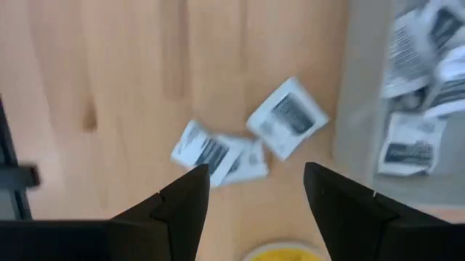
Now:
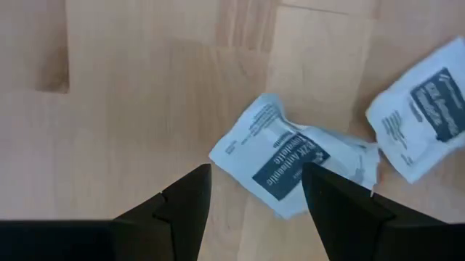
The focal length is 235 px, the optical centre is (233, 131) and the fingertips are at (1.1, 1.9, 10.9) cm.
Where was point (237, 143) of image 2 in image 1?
[182, 148]
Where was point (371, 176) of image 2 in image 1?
[259, 159]
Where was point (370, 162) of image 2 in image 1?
[256, 151]
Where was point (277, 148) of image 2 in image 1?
[203, 148]
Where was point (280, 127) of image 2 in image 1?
[202, 137]
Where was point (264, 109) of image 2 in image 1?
[191, 129]
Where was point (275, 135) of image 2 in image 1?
[200, 141]
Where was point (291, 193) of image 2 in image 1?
[215, 173]
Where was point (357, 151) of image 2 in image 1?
[248, 145]
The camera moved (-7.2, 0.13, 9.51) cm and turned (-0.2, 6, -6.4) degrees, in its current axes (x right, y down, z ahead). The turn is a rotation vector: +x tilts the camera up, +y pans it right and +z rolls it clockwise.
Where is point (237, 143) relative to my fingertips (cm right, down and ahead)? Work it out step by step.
Match in image 1: (182, 148)
Lens distortion: small
With the camera's turn undone = (182, 148) rotated by (0.2, -6, 6.4) degrees = (154, 140)
Parallax in x = 154 - 237 = -83 px
Pixels from centre = 154 - 233 = -79 px
Depth = (focal length × move right - pixels from centre × move ahead) / parallax = (235 × (-7.2) - (-79) × 9.51) / (-83) = (-1692 - (-751.29)) / (-83) = -940.71 / (-83) = 11.3 cm
Right of the camera = (x - centre x) × depth / focal length = (237 - 233) × 11.3 / 235 = 0.2 cm
Down from the camera = (y - centre y) × depth / focal length = (143 - 131) × 11.3 / 235 = 0.6 cm
From the fingertips = (right, down, depth) - fingertips = (0.2, 0.6, 11.3) - (1.1, 1.9, 10.9) = (-0.9, -1.3, 0.4) cm
Is that point where the fingertips would close? maybe
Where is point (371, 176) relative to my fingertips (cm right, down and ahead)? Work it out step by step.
Match in image 1: (259, 159)
Lens distortion: small
With the camera's turn undone = (259, 159) rotated by (0.2, -6, 6.4) degrees = (231, 159)
Parallax in x = 231 - 371 = -140 px
Pixels from centre = 231 - 233 = -2 px
Depth = (focal length × move right - pixels from centre × move ahead) / parallax = (235 × (-7.2) - (-2) × 9.51) / (-140) = (-1692 - (-19.02)) / (-140) = -1672.98 / (-140) = 11.9 cm
Right of the camera = (x - centre x) × depth / focal length = (371 - 233) × 11.9 / 235 = 7.0 cm
Down from the camera = (y - centre y) × depth / focal length = (176 - 131) × 11.9 / 235 = 2.3 cm
From the fingertips = (right, down, depth) - fingertips = (7.0, 2.3, 11.9) - (1.1, 1.9, 10.9) = (5.9, 0.4, 1.0) cm
Is that point where the fingertips would close? no
